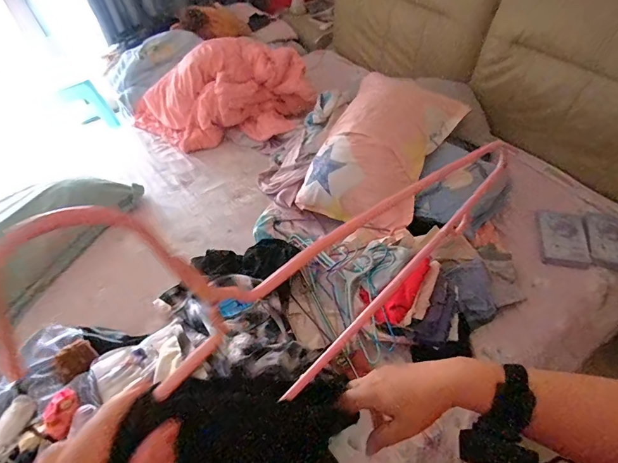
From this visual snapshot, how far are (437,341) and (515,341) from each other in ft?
0.80

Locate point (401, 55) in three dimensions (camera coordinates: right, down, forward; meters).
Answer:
(0.467, -0.882, 1.906)

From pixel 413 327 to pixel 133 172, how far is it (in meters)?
1.27

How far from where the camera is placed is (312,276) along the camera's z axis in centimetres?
114.5

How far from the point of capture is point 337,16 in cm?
227.9

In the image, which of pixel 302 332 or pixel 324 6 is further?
pixel 324 6

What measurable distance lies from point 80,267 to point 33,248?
0.13 meters

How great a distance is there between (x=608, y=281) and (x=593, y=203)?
0.35m

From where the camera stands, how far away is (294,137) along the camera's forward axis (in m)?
1.48

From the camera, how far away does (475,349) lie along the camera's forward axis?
3.314ft

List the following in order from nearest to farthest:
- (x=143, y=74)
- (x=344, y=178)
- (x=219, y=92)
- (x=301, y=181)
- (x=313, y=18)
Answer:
(x=344, y=178)
(x=301, y=181)
(x=219, y=92)
(x=143, y=74)
(x=313, y=18)

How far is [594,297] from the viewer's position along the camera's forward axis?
1.10 meters

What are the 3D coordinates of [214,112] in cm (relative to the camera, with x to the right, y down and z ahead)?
(-37.3, -47.7, 159.8)

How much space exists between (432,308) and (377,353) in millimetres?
184

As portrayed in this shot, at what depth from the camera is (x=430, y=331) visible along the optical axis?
0.98 metres

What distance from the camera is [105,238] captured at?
128.6cm

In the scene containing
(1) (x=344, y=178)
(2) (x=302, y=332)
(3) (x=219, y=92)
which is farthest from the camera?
(3) (x=219, y=92)

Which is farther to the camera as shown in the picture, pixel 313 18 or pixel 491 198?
pixel 313 18

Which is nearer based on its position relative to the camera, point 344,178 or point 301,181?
point 344,178

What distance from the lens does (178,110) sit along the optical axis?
1694 mm

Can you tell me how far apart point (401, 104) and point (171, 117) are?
1.02 metres

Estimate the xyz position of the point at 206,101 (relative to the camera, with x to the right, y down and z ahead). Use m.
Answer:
(-0.404, -0.521, 1.595)

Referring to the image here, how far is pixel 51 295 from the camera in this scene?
47.13 inches
